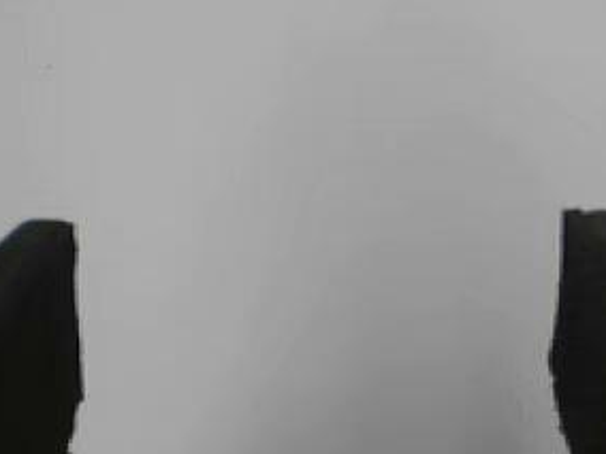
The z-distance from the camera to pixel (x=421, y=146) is 39.6 centimeters.
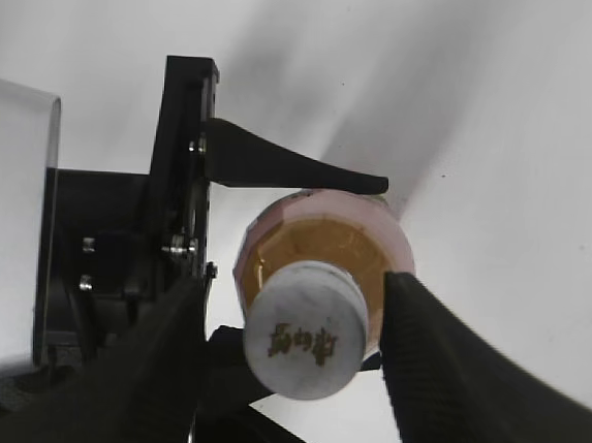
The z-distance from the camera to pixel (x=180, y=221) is 18.3 centimeters.
